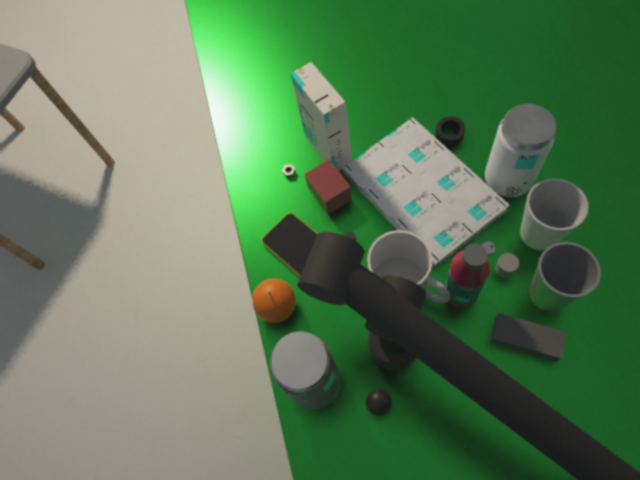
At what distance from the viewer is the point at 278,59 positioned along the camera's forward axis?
103.7cm

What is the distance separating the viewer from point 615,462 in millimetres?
517

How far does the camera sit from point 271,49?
1050 millimetres

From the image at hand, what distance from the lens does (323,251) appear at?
1.844ft

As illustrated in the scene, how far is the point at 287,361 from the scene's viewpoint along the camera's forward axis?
0.646m

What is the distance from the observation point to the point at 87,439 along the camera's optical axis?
4.535 ft

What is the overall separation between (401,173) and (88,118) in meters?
1.340

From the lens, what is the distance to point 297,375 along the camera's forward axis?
0.637 metres

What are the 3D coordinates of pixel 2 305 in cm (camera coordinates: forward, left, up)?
(156.8, 91.6, -18.9)

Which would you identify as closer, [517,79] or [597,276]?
[597,276]

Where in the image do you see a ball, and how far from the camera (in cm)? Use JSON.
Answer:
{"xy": [378, 402], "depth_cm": 72.3}

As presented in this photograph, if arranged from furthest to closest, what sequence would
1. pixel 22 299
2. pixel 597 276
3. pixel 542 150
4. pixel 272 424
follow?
pixel 22 299 > pixel 272 424 > pixel 542 150 > pixel 597 276

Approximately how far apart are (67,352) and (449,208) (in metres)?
1.153

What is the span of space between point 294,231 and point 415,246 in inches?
7.95

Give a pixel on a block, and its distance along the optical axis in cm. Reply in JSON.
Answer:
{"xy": [328, 186], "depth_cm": 86.1}

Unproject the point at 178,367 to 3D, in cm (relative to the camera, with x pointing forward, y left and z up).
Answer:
(143.3, 37.3, -33.6)

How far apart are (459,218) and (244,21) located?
600mm

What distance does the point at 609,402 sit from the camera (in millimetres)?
724

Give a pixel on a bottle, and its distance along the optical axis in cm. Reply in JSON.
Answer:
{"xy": [467, 276], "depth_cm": 69.9}

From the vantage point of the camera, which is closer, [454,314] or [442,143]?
[454,314]
